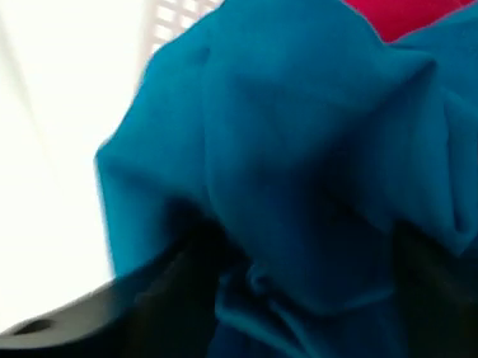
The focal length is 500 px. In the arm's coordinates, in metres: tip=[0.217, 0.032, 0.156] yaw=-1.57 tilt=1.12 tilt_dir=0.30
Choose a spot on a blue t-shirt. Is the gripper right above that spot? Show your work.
Blue t-shirt: pixel (383, 152)
Where the gripper would land: (305, 235)
Gap right in the picture ≈ 0.029 m
Gap up in the picture ≈ 0.020 m
Picture right, in the arm's axes = (cos(yaw), sin(yaw)) = (cos(-1.57), sin(-1.57)) = (0.001, -1.000)
Picture up, in the arm's axes = (-sin(yaw), cos(yaw)) = (1.000, 0.001)
Move = gap right × picture right + gap up × picture up = 0.029 × (0.001, -1.000) + 0.020 × (1.000, 0.001) = (0.020, -0.029) m
Goal = tip + move = (0.217, 0.032) + (0.020, -0.029) = (0.237, 0.003) m
Distance to move = √(0.020² + (-0.029)²) = 0.035 m
Lined up (within 0.02 m)? 0.035 ≥ 0.02, so no
